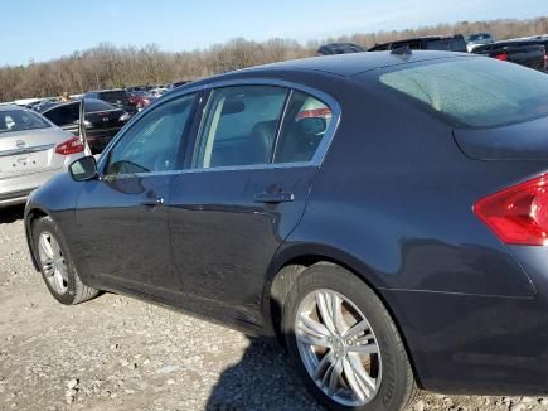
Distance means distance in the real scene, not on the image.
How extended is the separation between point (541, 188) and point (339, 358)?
1.20 m

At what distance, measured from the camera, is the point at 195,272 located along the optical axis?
3.49 metres

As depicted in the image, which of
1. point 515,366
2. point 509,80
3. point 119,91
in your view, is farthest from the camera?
point 119,91

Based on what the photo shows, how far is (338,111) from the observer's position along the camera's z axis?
2.82m

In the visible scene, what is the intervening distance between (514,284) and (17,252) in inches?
242

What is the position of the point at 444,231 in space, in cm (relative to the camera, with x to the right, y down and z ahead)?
(63, 9, 225)

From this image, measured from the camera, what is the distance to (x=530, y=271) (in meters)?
2.04

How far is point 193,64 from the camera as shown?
71047 mm

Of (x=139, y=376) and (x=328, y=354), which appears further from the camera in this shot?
(x=139, y=376)

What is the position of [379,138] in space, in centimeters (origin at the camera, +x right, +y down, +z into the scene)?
(45, -28, 262)

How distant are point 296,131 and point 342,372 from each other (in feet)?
3.79

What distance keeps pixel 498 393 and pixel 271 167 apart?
1.46 m

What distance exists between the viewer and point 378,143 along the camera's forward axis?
2.61 m

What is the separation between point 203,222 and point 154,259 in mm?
651

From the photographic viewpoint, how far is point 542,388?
2138 mm

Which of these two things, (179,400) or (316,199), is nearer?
(316,199)

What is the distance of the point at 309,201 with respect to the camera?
276 cm

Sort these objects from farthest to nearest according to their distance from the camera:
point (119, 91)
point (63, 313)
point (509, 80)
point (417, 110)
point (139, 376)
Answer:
point (119, 91) → point (63, 313) → point (139, 376) → point (509, 80) → point (417, 110)

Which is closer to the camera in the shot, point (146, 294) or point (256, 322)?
point (256, 322)

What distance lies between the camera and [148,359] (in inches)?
153

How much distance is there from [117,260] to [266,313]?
1.48 meters

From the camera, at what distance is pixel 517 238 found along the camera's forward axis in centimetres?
207

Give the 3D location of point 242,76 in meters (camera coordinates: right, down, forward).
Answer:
(-0.17, -0.71, 3.48)
